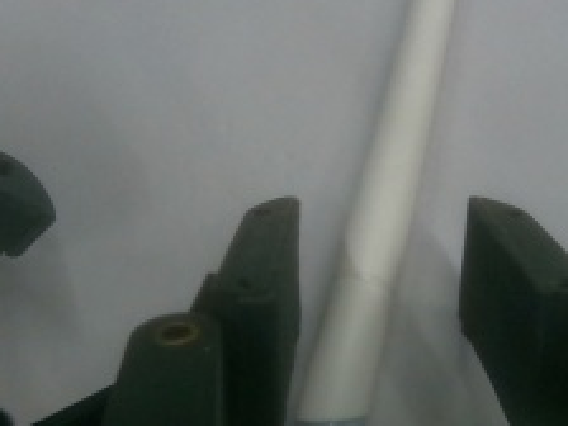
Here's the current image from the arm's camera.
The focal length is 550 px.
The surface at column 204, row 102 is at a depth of 6 inches.
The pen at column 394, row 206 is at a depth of 4 inches.
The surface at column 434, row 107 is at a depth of 5 inches.
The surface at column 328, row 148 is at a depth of 5 inches.
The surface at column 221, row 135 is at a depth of 6 inches.
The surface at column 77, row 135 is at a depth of 6 inches.
